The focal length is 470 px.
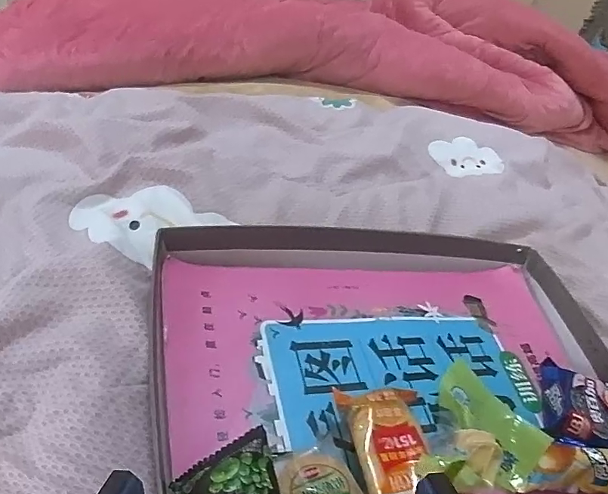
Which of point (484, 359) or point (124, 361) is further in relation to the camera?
point (484, 359)

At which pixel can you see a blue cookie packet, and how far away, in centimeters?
(579,405), 24.3 centimeters

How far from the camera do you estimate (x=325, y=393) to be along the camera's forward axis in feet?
0.803

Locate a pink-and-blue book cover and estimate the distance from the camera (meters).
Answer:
(218,322), 0.267 meters

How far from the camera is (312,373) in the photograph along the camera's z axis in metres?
0.254

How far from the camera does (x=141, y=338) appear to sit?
243 mm

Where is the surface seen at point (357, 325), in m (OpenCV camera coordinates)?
(0.034, 0.049, 0.292)

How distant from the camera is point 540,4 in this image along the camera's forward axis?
2424 mm

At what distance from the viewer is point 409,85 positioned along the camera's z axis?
0.738m

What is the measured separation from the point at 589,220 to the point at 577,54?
616mm

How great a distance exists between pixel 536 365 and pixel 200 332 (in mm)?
233

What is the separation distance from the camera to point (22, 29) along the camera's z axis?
57.9 cm

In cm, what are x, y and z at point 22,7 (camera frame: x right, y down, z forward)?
(-53.5, -51.8, 72.3)

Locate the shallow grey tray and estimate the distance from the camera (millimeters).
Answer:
[338,244], 329 millimeters

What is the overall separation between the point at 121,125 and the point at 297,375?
0.301m

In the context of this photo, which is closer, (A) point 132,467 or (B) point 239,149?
(A) point 132,467

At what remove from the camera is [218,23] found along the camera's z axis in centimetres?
63.8

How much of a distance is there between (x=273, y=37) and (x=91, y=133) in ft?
1.227

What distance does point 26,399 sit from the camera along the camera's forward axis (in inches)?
8.00

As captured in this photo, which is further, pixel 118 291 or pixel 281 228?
pixel 281 228

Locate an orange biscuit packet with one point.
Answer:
(392, 473)
